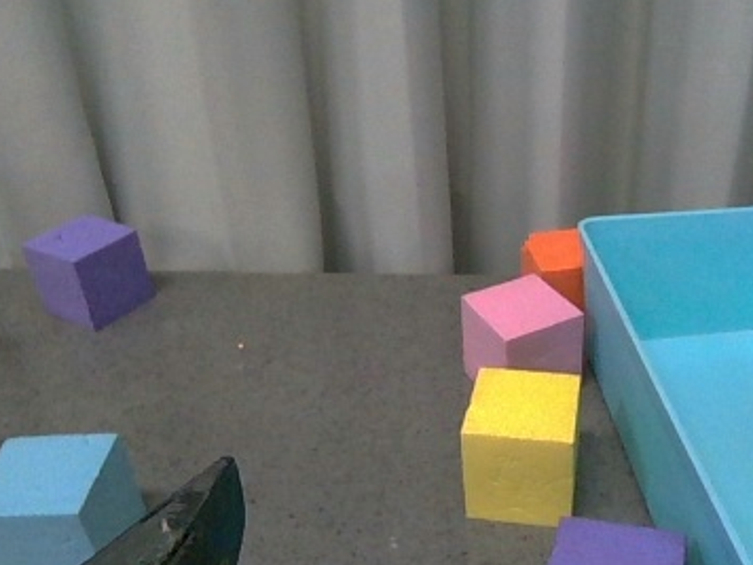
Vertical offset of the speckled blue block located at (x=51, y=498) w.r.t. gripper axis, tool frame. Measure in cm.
down by 21.5 cm

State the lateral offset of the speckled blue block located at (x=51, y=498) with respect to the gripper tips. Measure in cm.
left by 22.4 cm

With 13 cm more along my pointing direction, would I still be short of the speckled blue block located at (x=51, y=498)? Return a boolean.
true

